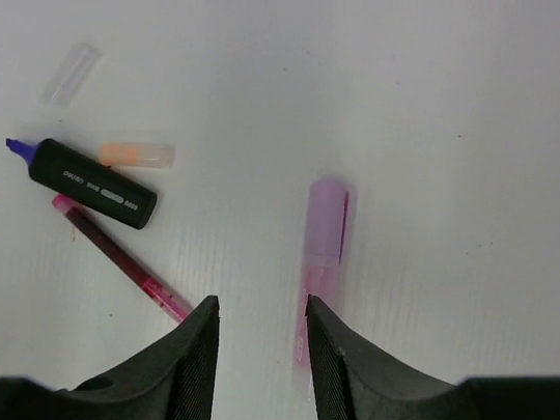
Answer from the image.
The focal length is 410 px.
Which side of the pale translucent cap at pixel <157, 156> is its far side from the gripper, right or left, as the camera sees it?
Left.
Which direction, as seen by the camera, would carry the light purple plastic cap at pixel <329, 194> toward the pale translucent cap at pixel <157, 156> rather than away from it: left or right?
Left.
